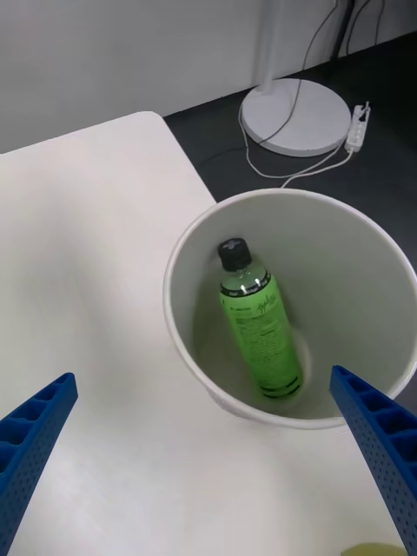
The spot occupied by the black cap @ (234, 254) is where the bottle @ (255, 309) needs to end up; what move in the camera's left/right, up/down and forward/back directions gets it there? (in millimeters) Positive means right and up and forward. (-21, +56, +2)
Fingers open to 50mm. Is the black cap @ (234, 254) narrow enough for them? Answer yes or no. yes
